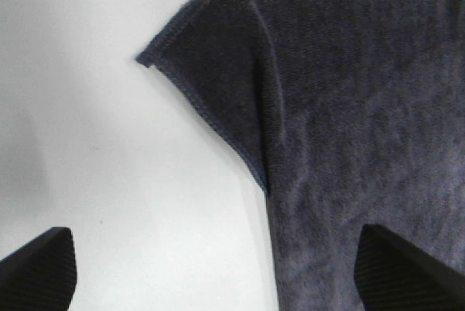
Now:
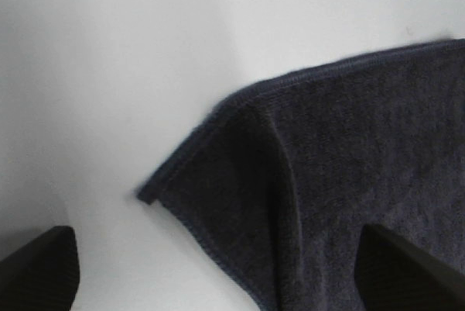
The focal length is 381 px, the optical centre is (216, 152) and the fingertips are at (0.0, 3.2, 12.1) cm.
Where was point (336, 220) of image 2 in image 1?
[318, 101]
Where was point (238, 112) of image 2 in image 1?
out of view
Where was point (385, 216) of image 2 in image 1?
[365, 103]
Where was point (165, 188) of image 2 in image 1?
[160, 55]
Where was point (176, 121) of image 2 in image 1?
out of view
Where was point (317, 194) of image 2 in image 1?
[299, 76]
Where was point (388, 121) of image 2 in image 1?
[368, 12]
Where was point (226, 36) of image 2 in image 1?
out of view
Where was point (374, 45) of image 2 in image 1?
out of view
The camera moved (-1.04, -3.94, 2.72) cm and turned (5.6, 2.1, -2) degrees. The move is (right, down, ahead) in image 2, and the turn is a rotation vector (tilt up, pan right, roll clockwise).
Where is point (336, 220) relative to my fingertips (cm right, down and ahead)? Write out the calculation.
Match in image 1: (318, 101)
Lens distortion: small
With the camera's turn undone = (318, 101) rotated by (-5.6, -2.1, 2) degrees = (303, 142)
Shift in y = 142 - 220 = -78 px
Pixels from centre = 142 - 152 = -10 px
Depth = (focal length * move down - pixels from centre * move ahead) / shift = (381 * (-3.94) - (-10) * 2.72) / (-78) = (-1501.14 - (-27.2)) / (-78) = -1473.94 / (-78) = 18.9 cm
Right of the camera = (x - centre x) * depth / focal length = (336 - 216) * 18.9 / 381 = 6.0 cm
Down from the camera = (y - centre y) * depth / focal length = (220 - 152) * 18.9 / 381 = 3.4 cm
From the fingertips = (right, down, depth) - fingertips = (6.0, 3.4, 18.9) - (0.0, 3.2, 12.1) = (6.0, 0.2, 6.8) cm
Is that point where the fingertips would close? no
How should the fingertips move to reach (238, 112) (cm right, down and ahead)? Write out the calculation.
Match in image 1: out of view, so can't triangulate
Depth by eye ~ 15.3 cm
Right of the camera = (x - centre x) * depth / focal length = (238 - 216) * 15.3 / 381 = 0.9 cm
Down from the camera = (y - centre y) * depth / focal length = (112 - 152) * 15.3 / 381 = -1.6 cm
From the fingertips = (right, down, depth) - fingertips = (0.9, -1.6, 15.3) - (0.0, 3.2, 12.1) = (0.9, -4.8, 3.2) cm
Is that point where the fingertips would close? no
